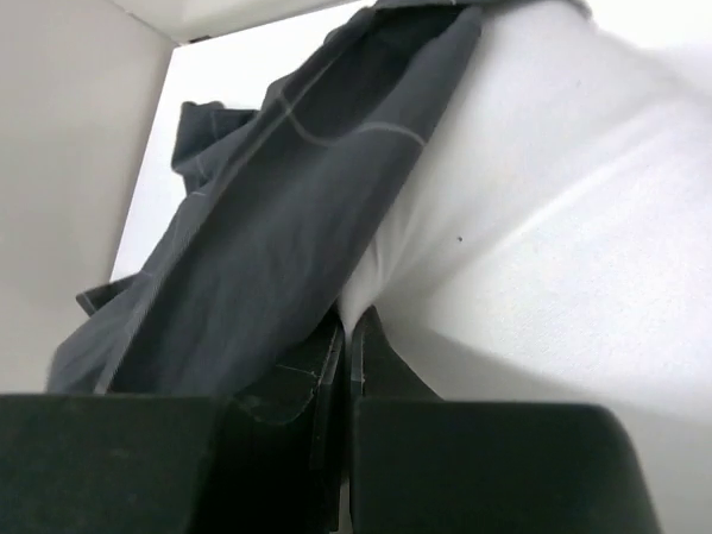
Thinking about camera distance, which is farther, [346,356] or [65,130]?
[65,130]

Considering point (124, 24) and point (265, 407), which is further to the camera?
point (124, 24)

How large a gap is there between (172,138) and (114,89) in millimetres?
102

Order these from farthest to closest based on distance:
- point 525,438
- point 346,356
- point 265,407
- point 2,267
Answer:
point 2,267 > point 346,356 > point 265,407 > point 525,438

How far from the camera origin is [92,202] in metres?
0.617

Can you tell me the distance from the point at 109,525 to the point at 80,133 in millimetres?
682

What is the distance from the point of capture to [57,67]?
56.7 cm

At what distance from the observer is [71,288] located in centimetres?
61.2

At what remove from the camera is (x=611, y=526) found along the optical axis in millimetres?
28

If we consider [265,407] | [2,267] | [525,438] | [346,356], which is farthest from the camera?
[2,267]

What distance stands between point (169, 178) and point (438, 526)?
2.096 feet

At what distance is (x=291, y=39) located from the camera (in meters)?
0.516

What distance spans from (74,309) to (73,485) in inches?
26.85

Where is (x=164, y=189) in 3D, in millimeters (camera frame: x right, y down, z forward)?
(-246, -100, 605)

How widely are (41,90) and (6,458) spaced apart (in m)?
0.669

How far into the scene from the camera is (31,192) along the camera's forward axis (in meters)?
0.563

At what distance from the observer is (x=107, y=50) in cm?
60.7

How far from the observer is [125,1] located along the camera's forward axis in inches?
23.03

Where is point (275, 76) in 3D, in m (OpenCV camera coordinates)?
(-0.090, -0.213, 0.519)

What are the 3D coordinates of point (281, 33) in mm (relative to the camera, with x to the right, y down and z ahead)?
(-86, -268, 530)

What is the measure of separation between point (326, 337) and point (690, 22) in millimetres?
321

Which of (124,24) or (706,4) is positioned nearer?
(706,4)

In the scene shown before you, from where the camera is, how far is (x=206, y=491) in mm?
31
